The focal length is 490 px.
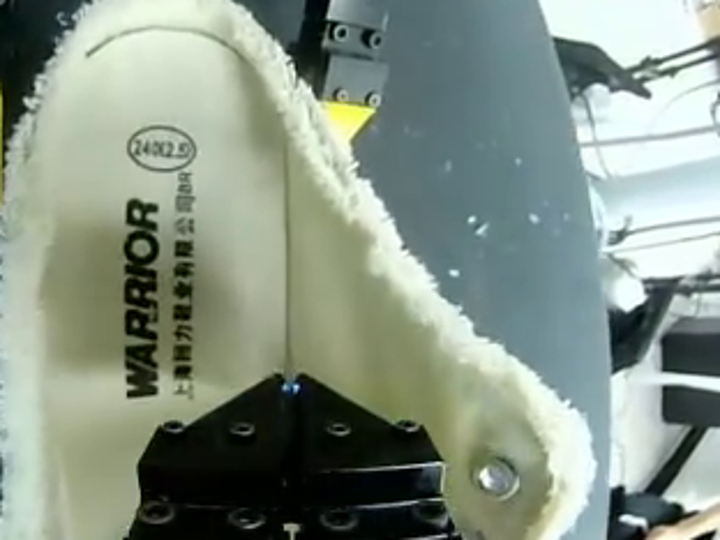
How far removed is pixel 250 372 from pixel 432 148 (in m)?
0.121

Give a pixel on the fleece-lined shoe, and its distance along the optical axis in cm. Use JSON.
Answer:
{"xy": [458, 405], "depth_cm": 9.0}

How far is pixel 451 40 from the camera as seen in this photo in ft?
0.693

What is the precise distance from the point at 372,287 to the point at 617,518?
1175 millimetres

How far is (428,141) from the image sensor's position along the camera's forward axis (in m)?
0.197

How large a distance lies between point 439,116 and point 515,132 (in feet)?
0.181

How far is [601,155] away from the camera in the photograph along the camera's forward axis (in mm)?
1083

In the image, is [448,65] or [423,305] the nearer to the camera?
[423,305]

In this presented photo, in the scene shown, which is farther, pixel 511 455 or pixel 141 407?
pixel 141 407

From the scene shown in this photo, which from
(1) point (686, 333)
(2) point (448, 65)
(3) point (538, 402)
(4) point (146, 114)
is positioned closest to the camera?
(3) point (538, 402)

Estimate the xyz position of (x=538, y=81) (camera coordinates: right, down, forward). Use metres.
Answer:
(0.105, -0.103, 0.252)

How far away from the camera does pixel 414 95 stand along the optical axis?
0.195 m

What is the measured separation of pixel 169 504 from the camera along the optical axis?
0.070 meters

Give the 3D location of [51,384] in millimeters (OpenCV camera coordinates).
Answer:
(-69, 29, 95)

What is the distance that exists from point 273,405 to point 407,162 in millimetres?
124

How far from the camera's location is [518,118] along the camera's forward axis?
0.235 meters

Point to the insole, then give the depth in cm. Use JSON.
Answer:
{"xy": [195, 264], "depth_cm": 11.7}

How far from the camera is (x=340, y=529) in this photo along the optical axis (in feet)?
0.224

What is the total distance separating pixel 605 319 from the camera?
0.916 feet
